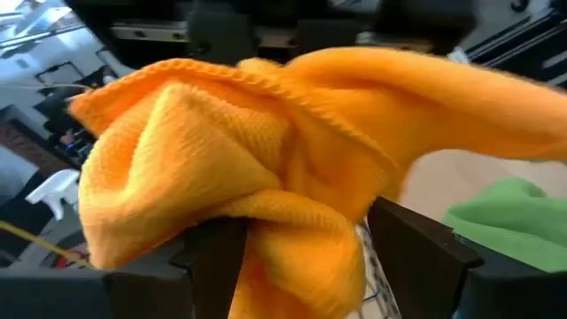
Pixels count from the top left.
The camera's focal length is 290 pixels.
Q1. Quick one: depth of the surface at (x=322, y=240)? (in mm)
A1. 88

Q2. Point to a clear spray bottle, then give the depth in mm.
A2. no clear spray bottle in this image

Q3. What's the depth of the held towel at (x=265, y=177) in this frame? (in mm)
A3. 89

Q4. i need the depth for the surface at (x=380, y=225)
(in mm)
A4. 95

